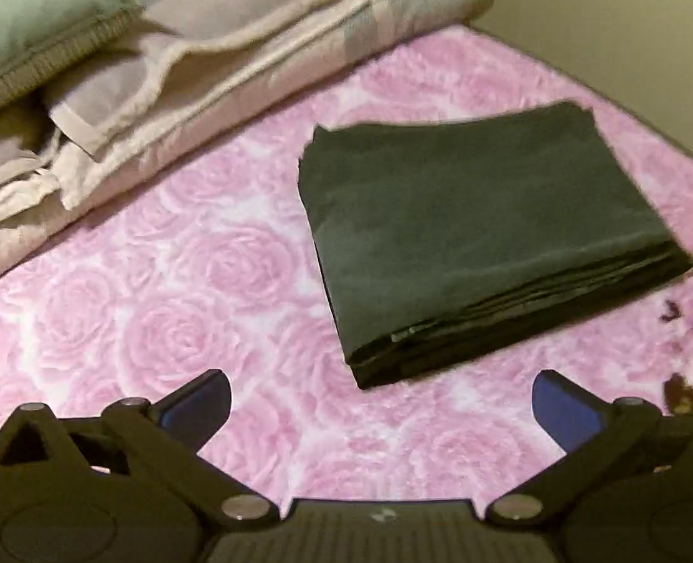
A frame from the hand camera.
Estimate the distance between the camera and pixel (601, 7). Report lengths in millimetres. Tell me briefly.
1026 mm, roughly.
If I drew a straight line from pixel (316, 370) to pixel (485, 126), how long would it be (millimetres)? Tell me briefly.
Around 301 mm.
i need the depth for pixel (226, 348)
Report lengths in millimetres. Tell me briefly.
Approximately 428 mm.
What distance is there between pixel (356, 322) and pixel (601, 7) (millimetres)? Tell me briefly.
Looks like 1285 mm.
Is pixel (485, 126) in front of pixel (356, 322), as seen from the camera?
No
